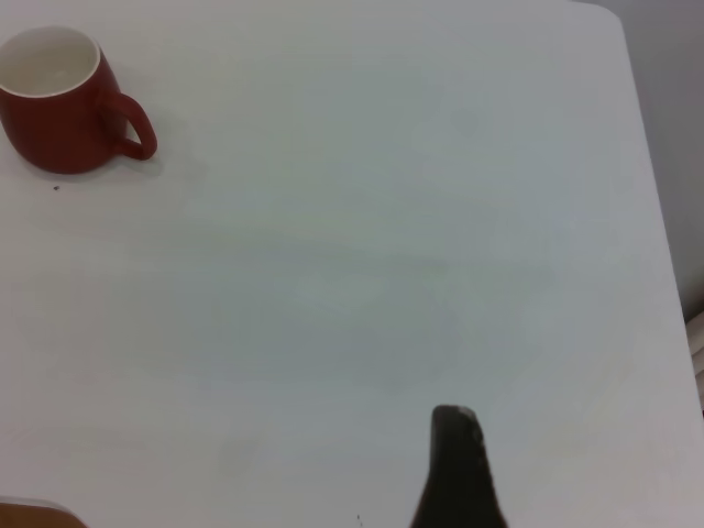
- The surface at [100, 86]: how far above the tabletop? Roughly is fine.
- 0.08 m
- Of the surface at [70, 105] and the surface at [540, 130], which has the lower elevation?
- the surface at [540, 130]
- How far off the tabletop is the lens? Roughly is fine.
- 0.45 m
